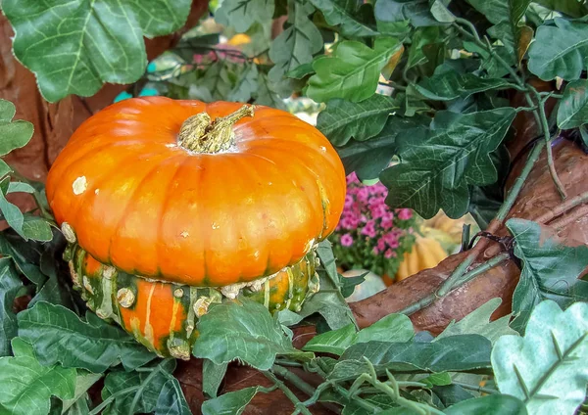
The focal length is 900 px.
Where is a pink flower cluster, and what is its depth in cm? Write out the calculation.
Position in the image: (371, 225)
Endpoints: (349, 175), (388, 260)
Span in pixels = √((388 − 349)² + (260 − 175)²) = 94 px
Real span ≈ 16.9 cm
Distance = focal length × real span ÷ span in pixels = 900 × 16.9 ÷ 94 = 161.8 cm
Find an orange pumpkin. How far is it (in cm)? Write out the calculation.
Position in the image: (196, 191)
Endpoints: (46, 188), (343, 194)
Span in pixels = √((343 − 46)² + (194 − 188)²) = 297 px
Real span ≈ 24.5 cm
Distance = focal length × real span ÷ span in pixels = 900 × 24.5 ÷ 297 = 74.2 cm
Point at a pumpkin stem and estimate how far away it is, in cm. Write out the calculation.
Position in the image: (211, 131)
Endpoints: (179, 143), (253, 113)
Span in pixels = √((253 − 179)² + (143 − 113)²) = 80 px
Real span ≈ 6.9 cm
Distance = focal length × real span ÷ span in pixels = 900 × 6.9 ÷ 80 = 77.6 cm
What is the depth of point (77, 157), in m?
0.767
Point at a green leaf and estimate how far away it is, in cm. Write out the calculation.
Position in the image: (416, 356)
Endpoints: (335, 366), (490, 348)
Span in pixels = √((490 − 335)² + (366 − 348)²) = 156 px
Real span ≈ 11.1 cm
Distance = focal length × real span ÷ span in pixels = 900 × 11.1 ÷ 156 = 64.0 cm
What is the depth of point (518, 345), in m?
0.580
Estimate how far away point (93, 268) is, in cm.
77.7
